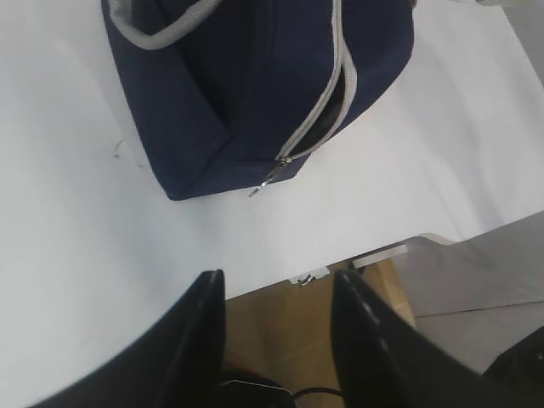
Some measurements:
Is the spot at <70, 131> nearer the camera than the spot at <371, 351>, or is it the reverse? The spot at <371, 351>.
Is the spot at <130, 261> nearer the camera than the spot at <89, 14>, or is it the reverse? The spot at <130, 261>.
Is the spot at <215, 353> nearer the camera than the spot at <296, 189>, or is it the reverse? The spot at <215, 353>.
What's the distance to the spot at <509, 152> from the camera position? Around 0.652 m.
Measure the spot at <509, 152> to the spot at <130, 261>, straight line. Around 0.584 m.
